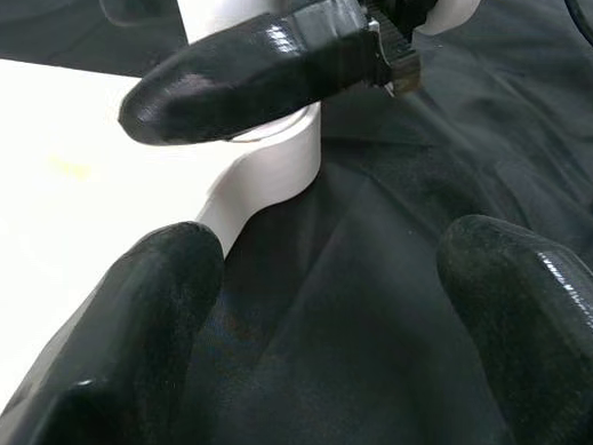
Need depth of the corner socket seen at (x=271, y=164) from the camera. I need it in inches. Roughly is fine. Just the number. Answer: 7
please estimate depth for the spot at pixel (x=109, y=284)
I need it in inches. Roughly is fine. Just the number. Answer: 3
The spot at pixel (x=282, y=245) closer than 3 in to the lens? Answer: no
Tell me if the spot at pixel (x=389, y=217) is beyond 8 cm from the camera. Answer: yes
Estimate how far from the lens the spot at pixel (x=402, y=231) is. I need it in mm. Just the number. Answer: 172
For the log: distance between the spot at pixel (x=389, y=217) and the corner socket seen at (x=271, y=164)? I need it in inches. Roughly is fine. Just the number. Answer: 2
